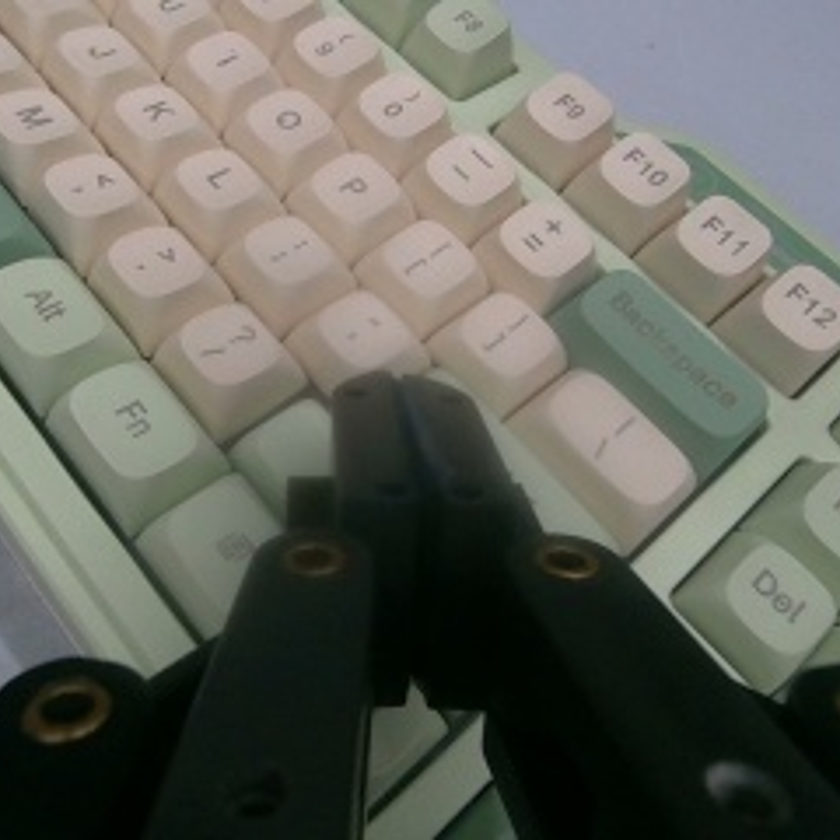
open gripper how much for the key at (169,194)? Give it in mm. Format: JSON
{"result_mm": 16}
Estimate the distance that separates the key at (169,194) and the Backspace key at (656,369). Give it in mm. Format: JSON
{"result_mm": 86}
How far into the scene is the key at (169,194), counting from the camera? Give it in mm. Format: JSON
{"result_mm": 130}
